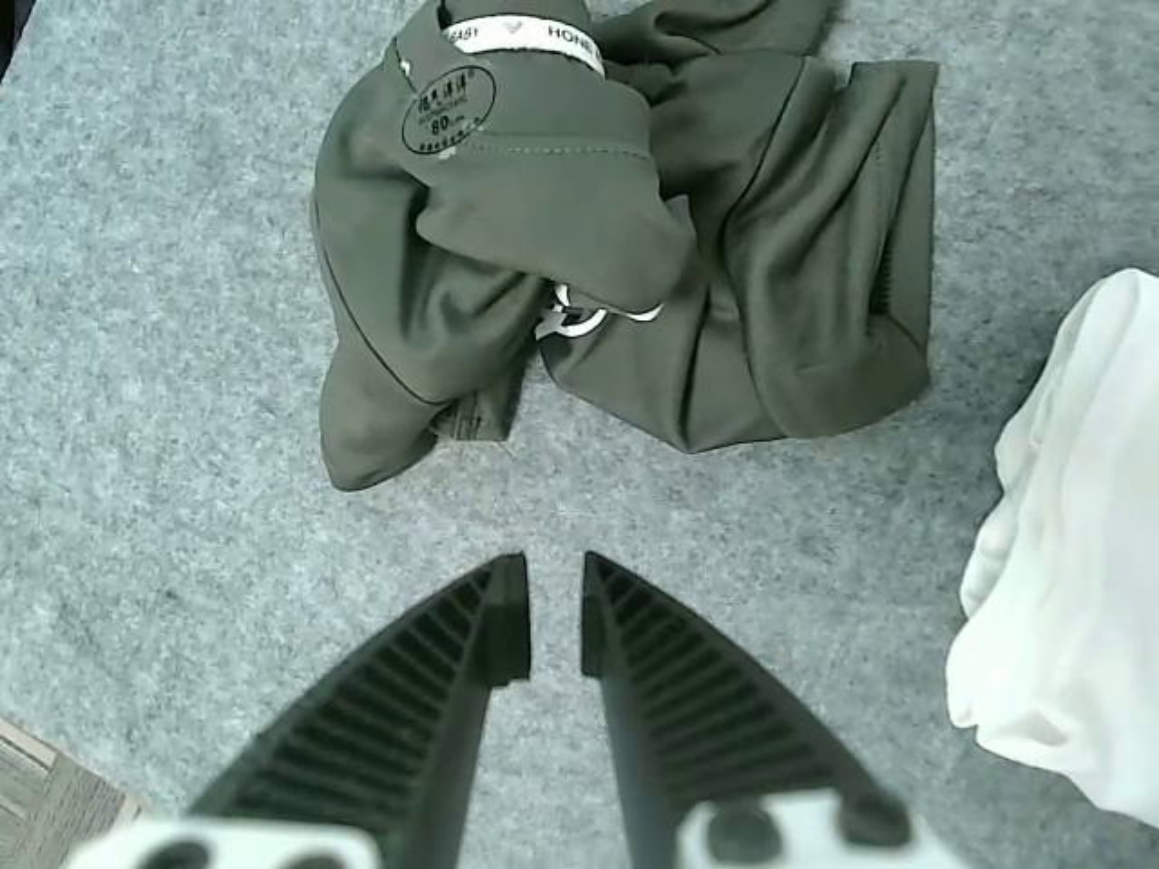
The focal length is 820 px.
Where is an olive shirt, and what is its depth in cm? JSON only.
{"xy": [734, 194], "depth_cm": 21.2}
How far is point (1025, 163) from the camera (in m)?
0.215
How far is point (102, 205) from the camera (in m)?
0.244
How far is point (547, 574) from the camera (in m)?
0.236
